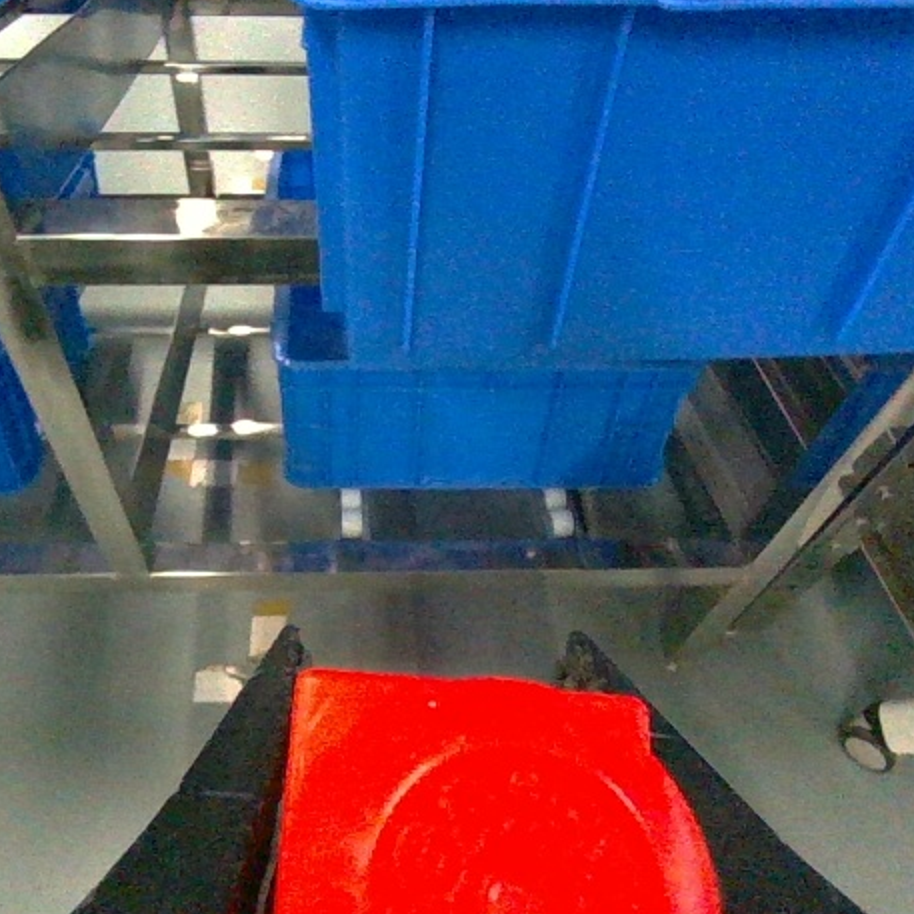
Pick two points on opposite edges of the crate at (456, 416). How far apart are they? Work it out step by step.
Real span ≈ 42.3 cm
Edge pixels: (280, 381), (662, 458)
Span in the image = √((662 - 280)² + (458 - 381)²) = 390 px
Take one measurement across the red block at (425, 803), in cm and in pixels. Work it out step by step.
Real span ≈ 3.2 cm
Edge pixels: (285, 803), (685, 803)
Span in the image = 685 - 285 = 400 px
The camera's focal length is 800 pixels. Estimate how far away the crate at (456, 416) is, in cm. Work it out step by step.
Distance from the camera = focal length · real span / span in the image = 800 · 42.3 / 390 = 86.8 cm
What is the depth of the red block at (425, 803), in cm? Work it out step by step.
Distance from the camera = focal length · real span / span in the image = 800 · 3.2 / 400 = 6.4 cm
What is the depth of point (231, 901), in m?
0.058
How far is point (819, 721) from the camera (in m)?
1.003
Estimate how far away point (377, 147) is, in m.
0.294
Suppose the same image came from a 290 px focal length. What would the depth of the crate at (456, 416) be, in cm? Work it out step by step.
Distance from the camera = focal length · real span / span in the image = 290 · 42.3 / 390 = 31.5 cm
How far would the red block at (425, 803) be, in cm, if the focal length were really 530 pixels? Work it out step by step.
Distance from the camera = focal length · real span / span in the image = 530 · 3.2 / 400 = 4.2 cm
